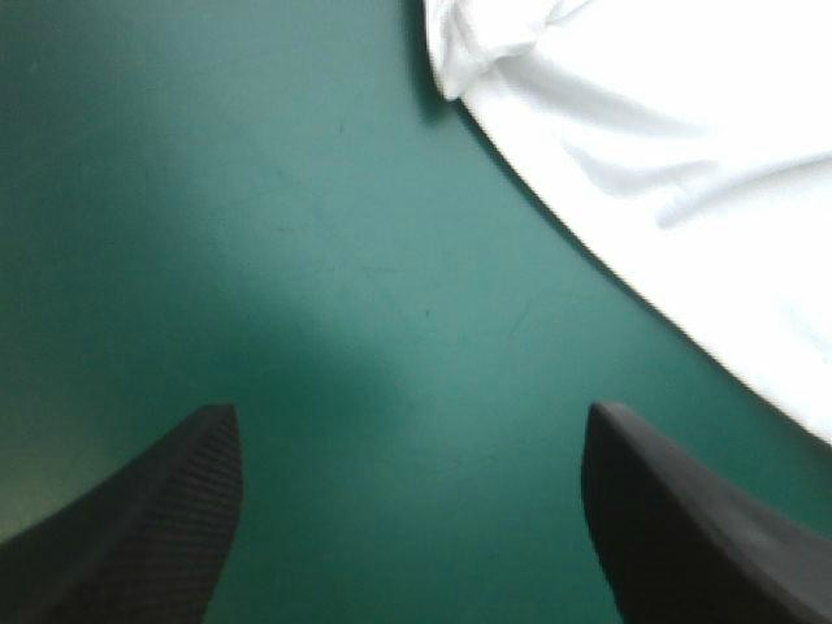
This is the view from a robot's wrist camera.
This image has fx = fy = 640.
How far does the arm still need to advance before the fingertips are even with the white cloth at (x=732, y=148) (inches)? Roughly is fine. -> Looks like 7 inches.
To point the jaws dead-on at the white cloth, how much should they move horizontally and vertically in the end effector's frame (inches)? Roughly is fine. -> Roughly 6 inches to the right and 1 inch up.
